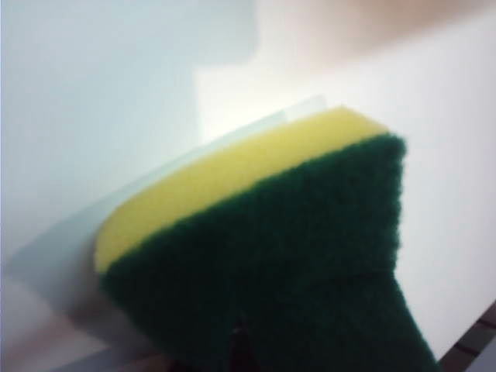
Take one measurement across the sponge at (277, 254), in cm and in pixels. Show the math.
True span ≈ 6.7 cm
Edge pixels: (101, 281), (397, 237)
Apparent span = sqrt((397 - 101)^2 + (281 - 237)^2) = 299 px
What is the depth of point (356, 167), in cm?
7.2
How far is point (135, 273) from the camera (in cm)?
6.2
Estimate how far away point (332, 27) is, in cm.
9.4
